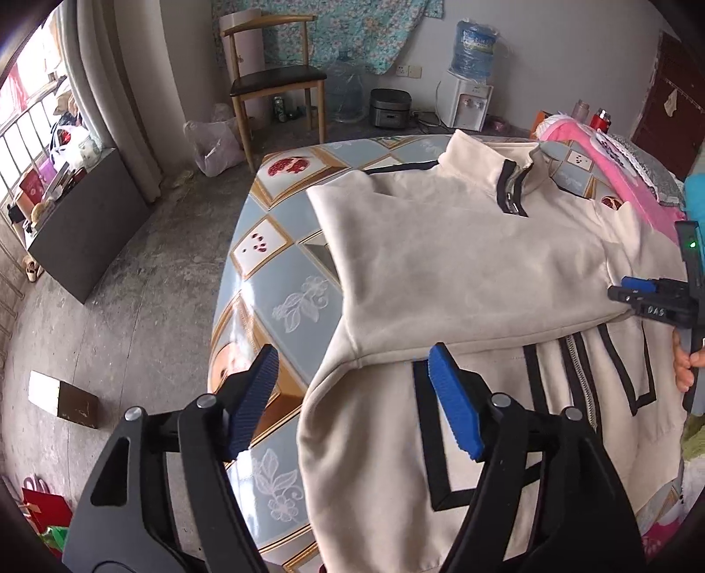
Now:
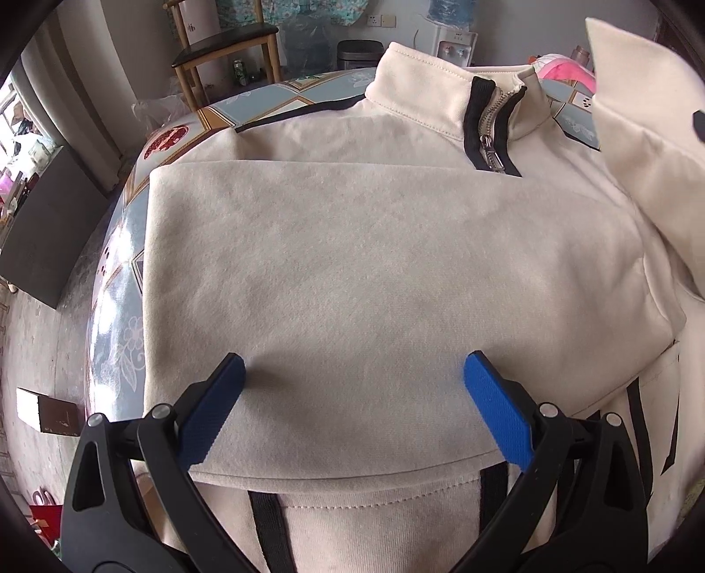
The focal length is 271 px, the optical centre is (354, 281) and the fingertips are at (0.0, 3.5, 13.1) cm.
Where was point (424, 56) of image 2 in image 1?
[477, 142]
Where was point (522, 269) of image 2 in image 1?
[530, 261]
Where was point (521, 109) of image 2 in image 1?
[530, 175]
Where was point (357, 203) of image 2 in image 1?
[449, 225]
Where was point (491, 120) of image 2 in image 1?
[512, 183]
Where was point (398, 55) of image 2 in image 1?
[461, 139]
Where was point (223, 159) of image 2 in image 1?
[367, 190]
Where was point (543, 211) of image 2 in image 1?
[541, 235]
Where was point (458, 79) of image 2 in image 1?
[495, 158]
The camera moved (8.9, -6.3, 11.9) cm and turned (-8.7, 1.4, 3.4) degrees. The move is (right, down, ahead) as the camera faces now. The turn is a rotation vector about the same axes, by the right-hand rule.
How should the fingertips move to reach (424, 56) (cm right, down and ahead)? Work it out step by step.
Same point in image 1: (477, 142)
Lens distortion: too large to triangulate
Depth by eye ≈ 14.8 cm
Right of the camera ≈ 5.4 cm
Down from the camera ≈ -17.1 cm
Offset = (right, down, depth) − fingertips = (5.4, -17.1, 14.8) − (0.0, 3.5, 13.1) = (5.4, -20.6, 1.7) cm
Would the fingertips close on that exact spot? no
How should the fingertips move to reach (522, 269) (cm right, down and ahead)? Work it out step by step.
Same point in image 1: (530, 261)
Lens distortion: too large to triangulate
Depth by eye ≈ 12.6 cm
Right of the camera ≈ 9.1 cm
Down from the camera ≈ -0.7 cm
Offset = (right, down, depth) − fingertips = (9.1, -0.7, 12.6) − (0.0, 3.5, 13.1) = (9.1, -4.2, -0.5) cm
Would the fingertips close on that exact spot? no
